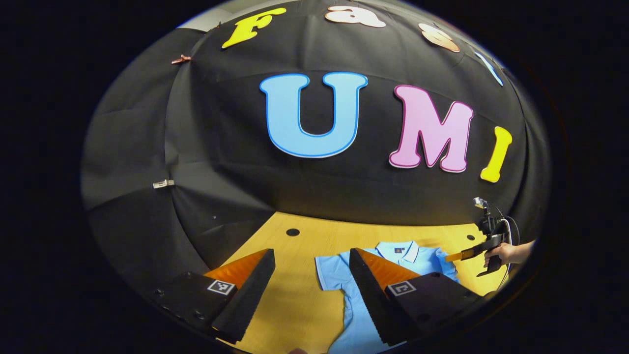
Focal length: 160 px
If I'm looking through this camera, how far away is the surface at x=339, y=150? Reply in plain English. 46 cm from the camera.
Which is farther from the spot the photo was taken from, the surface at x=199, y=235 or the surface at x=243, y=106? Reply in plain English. The surface at x=199, y=235, I'd say.
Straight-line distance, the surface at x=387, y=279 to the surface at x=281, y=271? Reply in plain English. Close to 41 cm.
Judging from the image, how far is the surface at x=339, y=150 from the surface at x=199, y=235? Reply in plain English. It's about 75 cm.
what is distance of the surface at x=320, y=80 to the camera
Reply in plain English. Depth: 38 cm.
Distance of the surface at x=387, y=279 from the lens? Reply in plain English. Looks like 8 cm.
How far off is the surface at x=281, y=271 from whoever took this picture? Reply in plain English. Estimated at 38 cm.
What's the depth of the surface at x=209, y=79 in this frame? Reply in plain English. Looks like 41 cm.
